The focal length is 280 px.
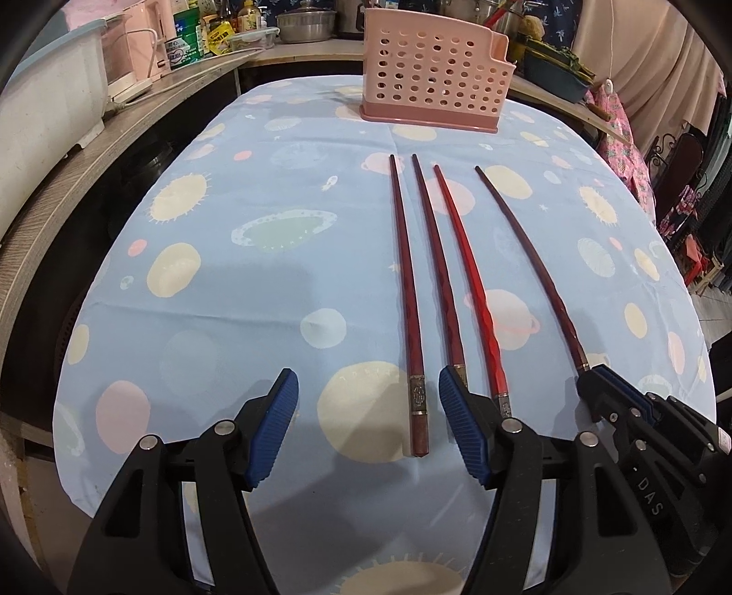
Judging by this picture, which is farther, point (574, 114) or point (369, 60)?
point (574, 114)

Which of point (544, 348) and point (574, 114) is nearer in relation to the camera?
point (544, 348)

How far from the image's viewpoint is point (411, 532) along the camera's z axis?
94mm

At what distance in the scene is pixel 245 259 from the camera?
6.69 inches

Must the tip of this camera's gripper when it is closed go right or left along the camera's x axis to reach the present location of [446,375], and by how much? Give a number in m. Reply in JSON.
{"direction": "right", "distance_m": 0.033}

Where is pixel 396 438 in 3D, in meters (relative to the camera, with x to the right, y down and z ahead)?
(0.014, 0.067, 0.120)

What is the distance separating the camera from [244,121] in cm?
29.0

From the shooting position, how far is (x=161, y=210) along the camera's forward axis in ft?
0.64

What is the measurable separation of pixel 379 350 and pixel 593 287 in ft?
0.60

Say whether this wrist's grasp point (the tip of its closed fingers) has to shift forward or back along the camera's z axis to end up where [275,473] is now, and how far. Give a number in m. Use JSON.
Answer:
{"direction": "back", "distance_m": 0.024}

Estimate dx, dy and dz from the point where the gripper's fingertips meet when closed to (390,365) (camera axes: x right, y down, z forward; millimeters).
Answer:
(12, 0, 9)

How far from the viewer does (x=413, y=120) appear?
288 mm

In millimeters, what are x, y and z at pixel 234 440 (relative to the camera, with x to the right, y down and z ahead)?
(-39, 43, 69)

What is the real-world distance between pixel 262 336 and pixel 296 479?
0.252 feet

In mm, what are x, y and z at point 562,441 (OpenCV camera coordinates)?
(64, 47, 66)

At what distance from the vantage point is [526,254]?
0.608ft

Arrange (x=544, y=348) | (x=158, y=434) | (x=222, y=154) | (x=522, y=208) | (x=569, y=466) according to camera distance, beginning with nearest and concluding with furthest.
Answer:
(x=569, y=466)
(x=158, y=434)
(x=544, y=348)
(x=522, y=208)
(x=222, y=154)

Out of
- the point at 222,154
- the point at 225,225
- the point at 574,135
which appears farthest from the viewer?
the point at 574,135

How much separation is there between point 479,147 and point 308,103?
239 millimetres

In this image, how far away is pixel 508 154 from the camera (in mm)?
269

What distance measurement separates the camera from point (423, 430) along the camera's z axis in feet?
0.40

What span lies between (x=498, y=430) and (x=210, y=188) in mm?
265

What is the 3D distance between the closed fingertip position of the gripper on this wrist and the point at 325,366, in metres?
0.02

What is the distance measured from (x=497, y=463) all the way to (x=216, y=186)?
10.63 inches

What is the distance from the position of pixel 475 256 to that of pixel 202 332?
7.05 inches

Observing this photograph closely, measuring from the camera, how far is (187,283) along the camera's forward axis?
0.16 metres

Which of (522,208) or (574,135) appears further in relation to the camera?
(574,135)
